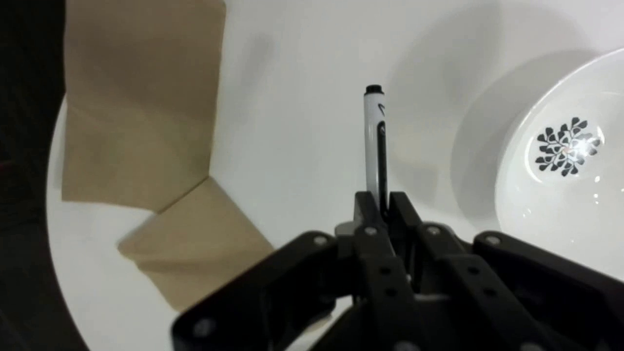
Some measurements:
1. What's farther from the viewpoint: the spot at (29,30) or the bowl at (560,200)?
spot at (29,30)
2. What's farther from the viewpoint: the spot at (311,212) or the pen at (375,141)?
spot at (311,212)
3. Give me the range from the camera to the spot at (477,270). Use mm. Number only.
98
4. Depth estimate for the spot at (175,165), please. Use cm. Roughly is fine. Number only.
27
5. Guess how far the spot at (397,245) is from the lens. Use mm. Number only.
148
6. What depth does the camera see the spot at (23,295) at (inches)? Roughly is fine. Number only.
49
